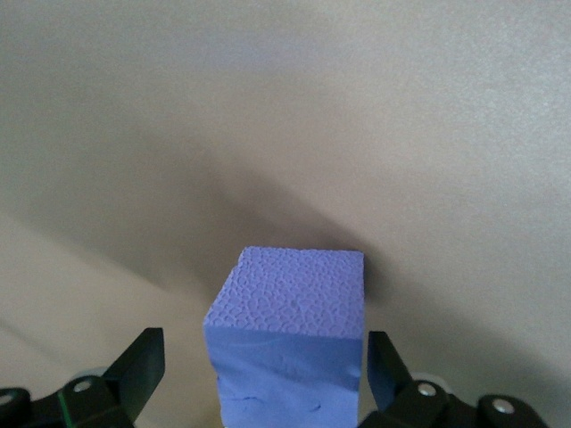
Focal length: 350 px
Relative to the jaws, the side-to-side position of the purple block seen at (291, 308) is 0.011 m to the right.
